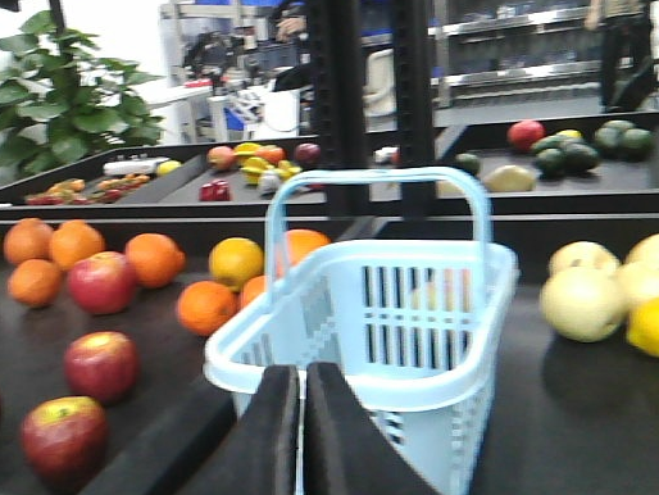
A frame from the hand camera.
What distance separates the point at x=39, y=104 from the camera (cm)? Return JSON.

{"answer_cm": 279.0}

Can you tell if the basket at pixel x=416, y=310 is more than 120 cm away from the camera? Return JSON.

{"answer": false}

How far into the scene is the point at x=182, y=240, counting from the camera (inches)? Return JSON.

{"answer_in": 45.9}

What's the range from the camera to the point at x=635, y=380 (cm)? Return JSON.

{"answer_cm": 63.6}

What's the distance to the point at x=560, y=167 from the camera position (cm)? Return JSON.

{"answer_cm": 137.6}

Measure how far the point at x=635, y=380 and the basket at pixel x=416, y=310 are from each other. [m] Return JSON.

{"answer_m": 0.220}

